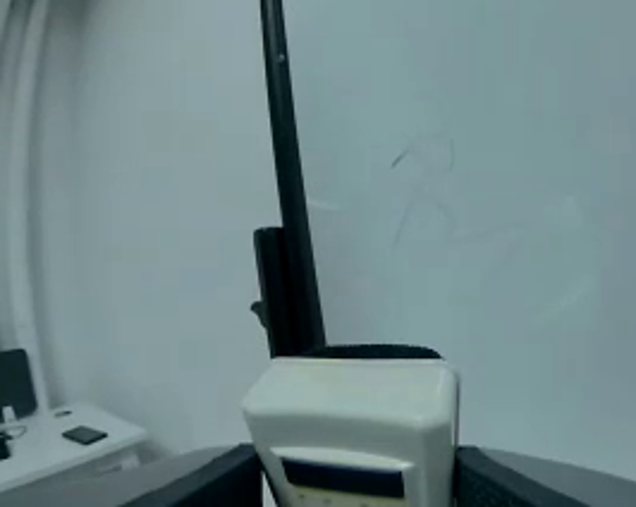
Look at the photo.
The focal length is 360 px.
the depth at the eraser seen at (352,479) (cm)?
7.3 centimetres
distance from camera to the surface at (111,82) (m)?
1.201 metres
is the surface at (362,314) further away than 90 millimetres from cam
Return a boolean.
True
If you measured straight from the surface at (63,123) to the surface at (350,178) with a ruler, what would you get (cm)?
177.9 centimetres
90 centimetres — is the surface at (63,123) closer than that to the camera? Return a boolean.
False
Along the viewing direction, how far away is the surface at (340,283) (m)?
0.208 metres
